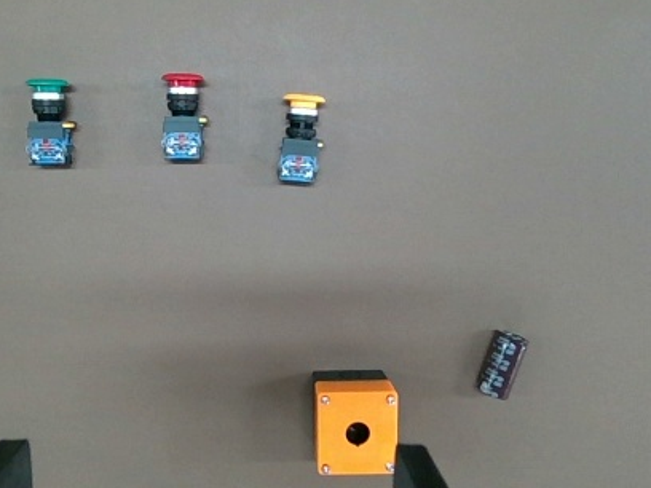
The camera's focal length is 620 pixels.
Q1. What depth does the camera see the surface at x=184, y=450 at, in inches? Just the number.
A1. 24.3

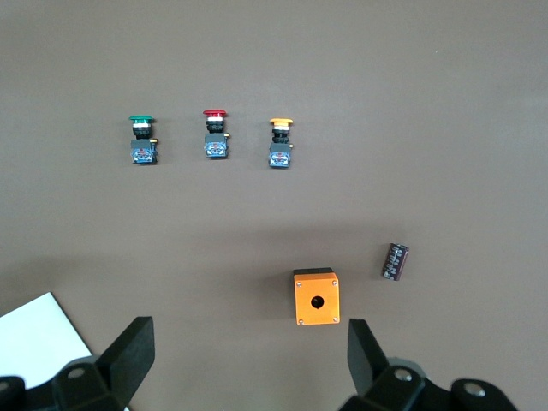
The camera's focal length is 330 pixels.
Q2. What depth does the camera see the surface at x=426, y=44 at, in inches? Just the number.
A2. 22.0

